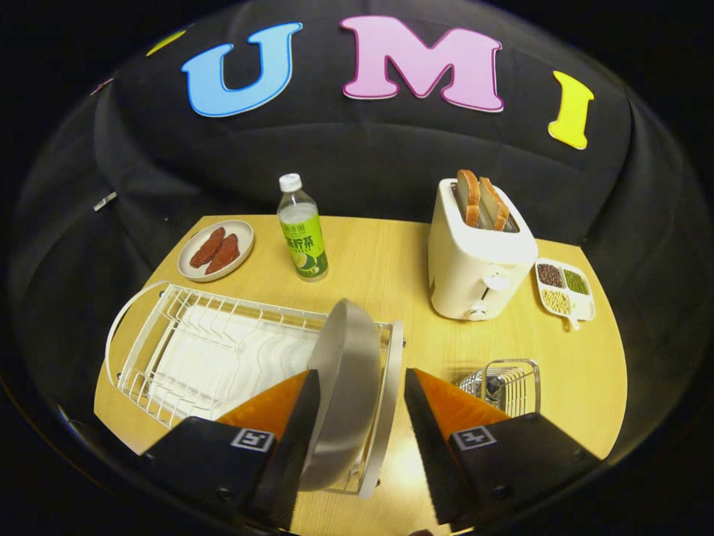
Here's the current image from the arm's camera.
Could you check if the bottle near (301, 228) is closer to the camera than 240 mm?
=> no
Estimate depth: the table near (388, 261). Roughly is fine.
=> About 46 cm.
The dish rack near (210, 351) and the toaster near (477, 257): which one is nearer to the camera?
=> The toaster, I think.
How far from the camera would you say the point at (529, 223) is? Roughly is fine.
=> Close to 58 cm.
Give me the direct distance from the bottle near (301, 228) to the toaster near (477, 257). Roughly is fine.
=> 23 cm
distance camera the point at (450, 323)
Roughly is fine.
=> Looks like 35 cm.
